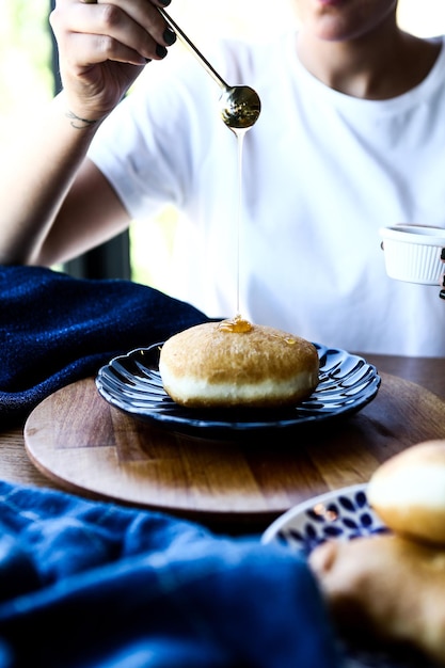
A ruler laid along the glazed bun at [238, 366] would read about 9.6 cm.
